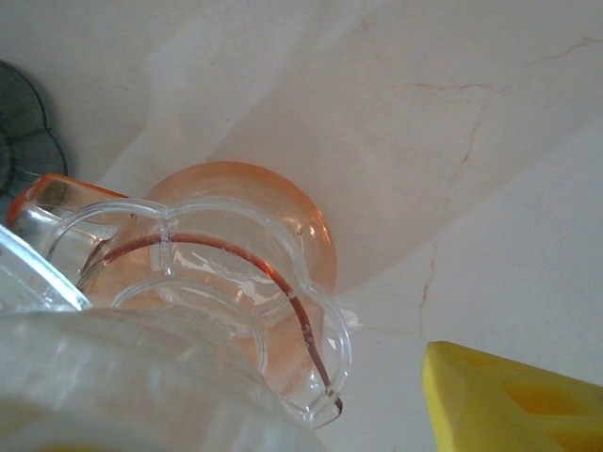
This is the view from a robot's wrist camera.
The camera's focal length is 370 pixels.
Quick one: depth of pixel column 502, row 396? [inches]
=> 2.5 inches, roughly.
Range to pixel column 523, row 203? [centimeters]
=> I'd estimate 19.3 centimeters.
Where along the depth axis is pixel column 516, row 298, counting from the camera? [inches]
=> Maybe 8.1 inches.
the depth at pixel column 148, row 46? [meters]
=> 0.171 meters from the camera.
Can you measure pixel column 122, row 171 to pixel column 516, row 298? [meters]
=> Close to 0.221 meters.
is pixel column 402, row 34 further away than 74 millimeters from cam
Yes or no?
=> yes
